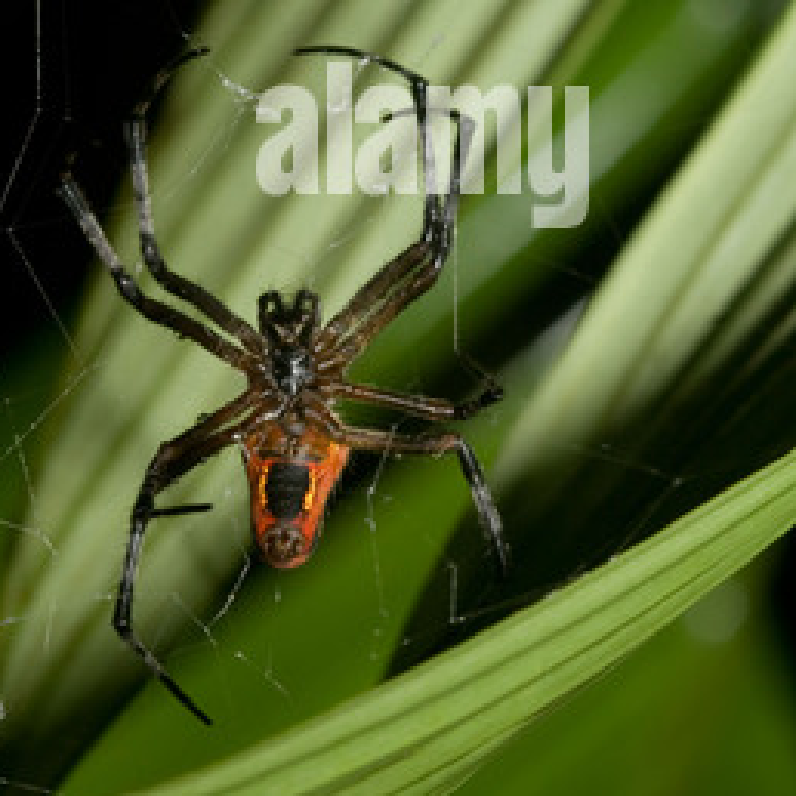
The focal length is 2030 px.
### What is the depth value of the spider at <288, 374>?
11.9 cm

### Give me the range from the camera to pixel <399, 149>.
11.5 cm

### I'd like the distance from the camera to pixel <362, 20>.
10.9 cm

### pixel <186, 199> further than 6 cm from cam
yes

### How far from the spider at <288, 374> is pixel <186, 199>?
1.3 cm

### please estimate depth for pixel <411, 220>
11.4 cm

